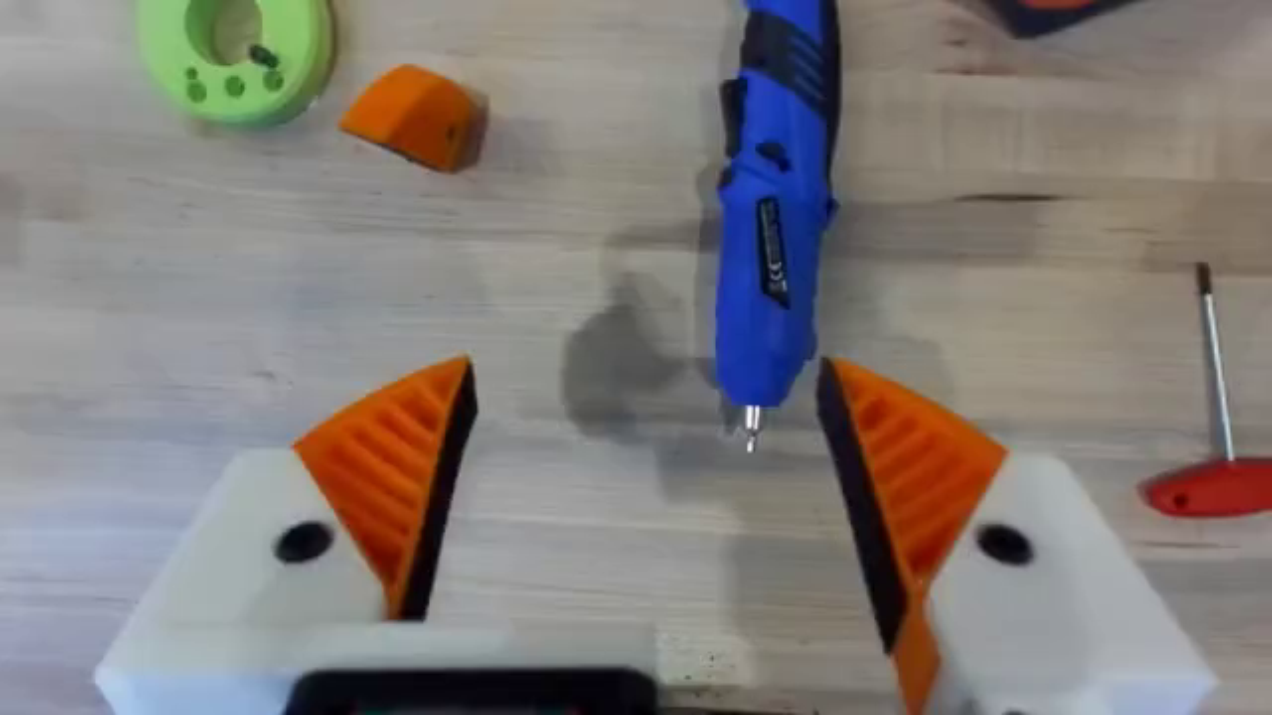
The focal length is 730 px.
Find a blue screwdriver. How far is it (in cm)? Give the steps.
Pixel: (780, 98)
Opposite edges: (723, 225), (825, 227)
Apparent size = √((825 - 723)² + (227 - 225)²) = 102 px
Real size ≈ 4.6 cm
Depth = focal length · real size / apparent size = 730 · 4.6 / 102 = 32.9 cm
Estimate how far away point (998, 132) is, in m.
0.36
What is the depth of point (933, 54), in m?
0.35
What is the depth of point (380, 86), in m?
0.29
